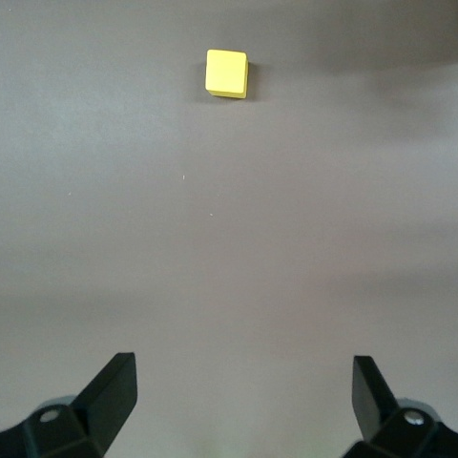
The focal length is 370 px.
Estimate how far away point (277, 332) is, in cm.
59.9
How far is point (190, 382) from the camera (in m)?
0.618
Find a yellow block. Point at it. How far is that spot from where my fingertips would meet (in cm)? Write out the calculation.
Where the fingertips would meet: at (248, 364), depth ≈ 16.4 cm
Yellow block: at (226, 66), depth ≈ 47.0 cm
Forward = object depth − fingertip depth = 47.0 − 16.4 = 30.6 cm
Right of the fingertips ≈ -4.8 cm
Down from the fingertips ≈ -27.0 cm
Straight-line distance = √(forward² + right² + down²) = √(30.6² + (-4.8)² + (-27.0)²) = 41.1 cm
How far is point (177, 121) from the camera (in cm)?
53.0
